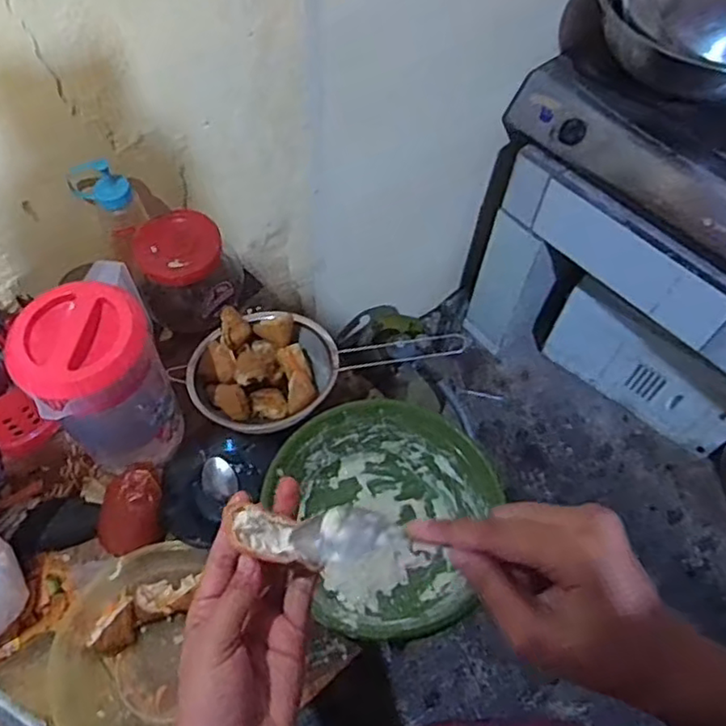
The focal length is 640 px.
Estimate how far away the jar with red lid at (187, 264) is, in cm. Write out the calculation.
Opposite edges: (154, 216), (210, 329)
True size: about 15.6 cm
Apparent size = sqrt((210 - 154)^2 + (329 - 216)^2) = 126 px
Distance = focal length * true size / apparent size = 640 * 15.6 / 126 = 79.2 cm
